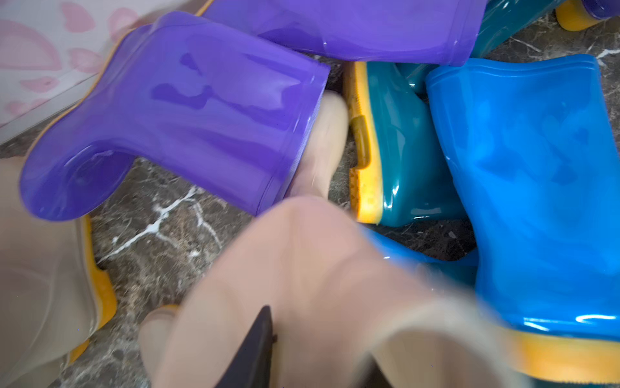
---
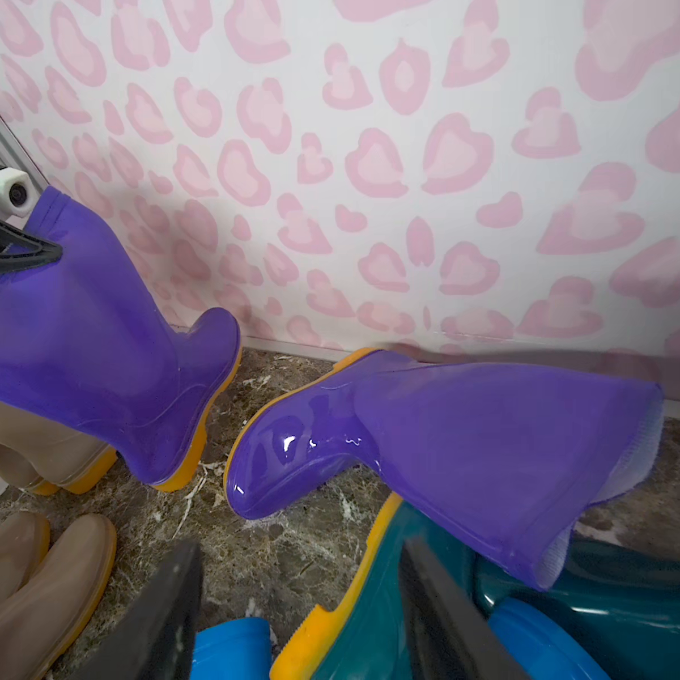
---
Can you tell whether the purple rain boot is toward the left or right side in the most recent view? right
